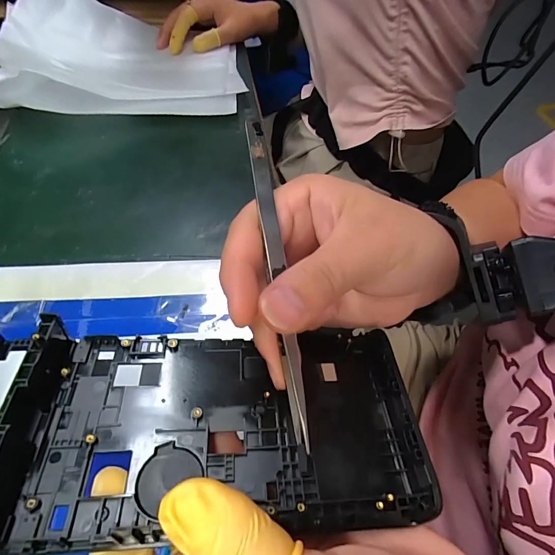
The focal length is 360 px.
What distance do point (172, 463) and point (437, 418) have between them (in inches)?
9.65

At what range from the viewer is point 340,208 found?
14.8 centimetres

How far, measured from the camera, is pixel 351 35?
383mm

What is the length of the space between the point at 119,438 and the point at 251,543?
6.3cm

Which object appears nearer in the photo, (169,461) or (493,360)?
(169,461)

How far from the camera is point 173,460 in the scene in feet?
0.421

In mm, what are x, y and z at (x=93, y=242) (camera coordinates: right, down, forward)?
(-144, -27, 286)

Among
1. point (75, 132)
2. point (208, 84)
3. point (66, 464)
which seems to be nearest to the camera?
point (66, 464)

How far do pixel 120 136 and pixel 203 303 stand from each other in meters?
0.226

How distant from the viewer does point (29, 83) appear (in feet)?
1.137

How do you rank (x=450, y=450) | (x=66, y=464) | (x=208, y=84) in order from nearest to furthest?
(x=66, y=464), (x=450, y=450), (x=208, y=84)

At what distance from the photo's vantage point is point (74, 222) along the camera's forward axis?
0.983ft

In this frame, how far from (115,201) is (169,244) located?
74 millimetres

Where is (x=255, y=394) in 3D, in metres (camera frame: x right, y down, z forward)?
(-0.009, 0.047, 0.147)

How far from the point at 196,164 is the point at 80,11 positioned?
1.022 ft

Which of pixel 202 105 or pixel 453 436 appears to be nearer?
pixel 453 436

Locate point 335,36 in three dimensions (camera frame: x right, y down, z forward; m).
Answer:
(0.062, -0.256, 0.387)

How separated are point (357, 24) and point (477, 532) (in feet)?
1.481

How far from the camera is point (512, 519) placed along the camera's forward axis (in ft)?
0.573

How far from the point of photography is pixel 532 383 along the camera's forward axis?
0.183 m

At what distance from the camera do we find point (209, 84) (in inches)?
15.73

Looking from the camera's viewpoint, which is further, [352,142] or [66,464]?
[352,142]

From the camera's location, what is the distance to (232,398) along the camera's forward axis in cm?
14.5
